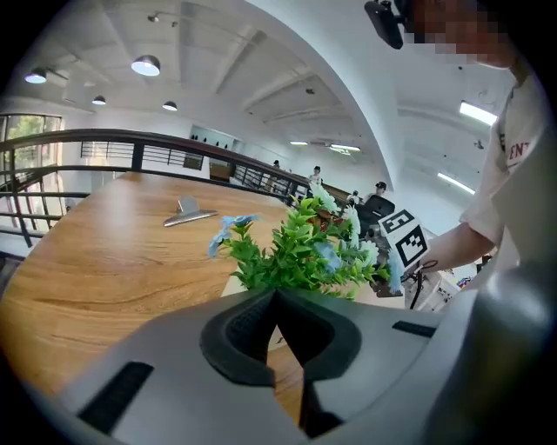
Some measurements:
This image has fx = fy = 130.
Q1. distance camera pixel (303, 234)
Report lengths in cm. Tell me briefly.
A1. The z-distance from the camera to pixel (303, 234) is 10.0 centimeters.

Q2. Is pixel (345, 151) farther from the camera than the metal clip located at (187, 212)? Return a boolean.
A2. true

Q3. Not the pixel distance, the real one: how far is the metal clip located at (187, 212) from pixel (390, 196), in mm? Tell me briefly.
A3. The distance from the metal clip located at (187, 212) to pixel (390, 196) is 5244 millimeters.

